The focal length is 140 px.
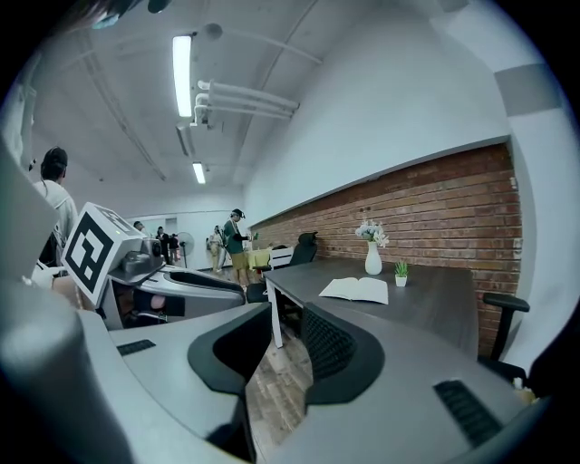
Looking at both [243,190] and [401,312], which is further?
[243,190]

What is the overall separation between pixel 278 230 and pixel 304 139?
5.566ft

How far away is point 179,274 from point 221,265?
4437 mm

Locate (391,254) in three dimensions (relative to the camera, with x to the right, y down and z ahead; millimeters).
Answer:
(807, 144, 907)

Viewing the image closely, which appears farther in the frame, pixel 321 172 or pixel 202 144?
pixel 202 144

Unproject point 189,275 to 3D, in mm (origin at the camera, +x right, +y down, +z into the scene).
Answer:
(-126, 51, 152)

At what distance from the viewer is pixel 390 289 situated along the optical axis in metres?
0.526

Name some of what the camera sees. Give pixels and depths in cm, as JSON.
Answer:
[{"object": "book", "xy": [357, 290], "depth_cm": 56.1}]

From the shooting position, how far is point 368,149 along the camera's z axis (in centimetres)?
84.5

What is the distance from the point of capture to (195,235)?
397.0cm

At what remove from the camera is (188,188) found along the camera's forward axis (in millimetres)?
3889

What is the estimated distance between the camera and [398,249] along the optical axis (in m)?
0.856

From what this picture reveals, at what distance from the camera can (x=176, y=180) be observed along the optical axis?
361.2 centimetres

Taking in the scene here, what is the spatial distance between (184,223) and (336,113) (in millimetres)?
4809

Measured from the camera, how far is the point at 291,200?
1.928m

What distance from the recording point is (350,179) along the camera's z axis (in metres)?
1.045

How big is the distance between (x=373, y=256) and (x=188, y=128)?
2.800 m

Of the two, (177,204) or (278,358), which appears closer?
(278,358)
